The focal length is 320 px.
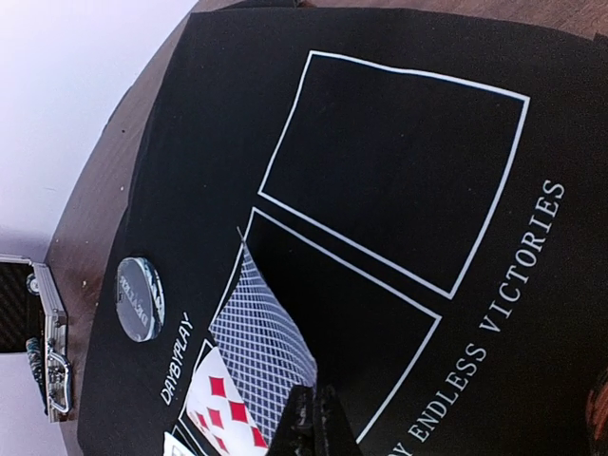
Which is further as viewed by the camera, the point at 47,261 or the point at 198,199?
the point at 47,261

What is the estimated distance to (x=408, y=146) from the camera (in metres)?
0.108

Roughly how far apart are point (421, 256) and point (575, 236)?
5.2cm

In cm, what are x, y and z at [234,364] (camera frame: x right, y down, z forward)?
(-3.4, 6.3, 13.5)

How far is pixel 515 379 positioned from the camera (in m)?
0.078

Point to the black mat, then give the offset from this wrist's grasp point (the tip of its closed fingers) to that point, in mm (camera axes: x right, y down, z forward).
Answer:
(399, 57), offset (34, -120, 19)

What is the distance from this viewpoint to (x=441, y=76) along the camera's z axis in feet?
0.331

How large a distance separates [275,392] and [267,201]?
8.2 cm

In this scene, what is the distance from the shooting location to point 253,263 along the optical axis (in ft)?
0.453

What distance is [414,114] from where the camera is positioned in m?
0.107

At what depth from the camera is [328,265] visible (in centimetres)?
12.2

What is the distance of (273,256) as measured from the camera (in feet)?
0.456

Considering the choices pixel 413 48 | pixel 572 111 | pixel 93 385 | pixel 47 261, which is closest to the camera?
pixel 572 111

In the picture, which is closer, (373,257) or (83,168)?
(373,257)

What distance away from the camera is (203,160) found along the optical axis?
0.570 feet

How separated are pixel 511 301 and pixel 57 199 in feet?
1.911

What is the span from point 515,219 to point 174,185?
18.2 cm

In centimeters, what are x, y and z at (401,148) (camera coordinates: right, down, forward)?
(3.3, -2.8, 11.0)
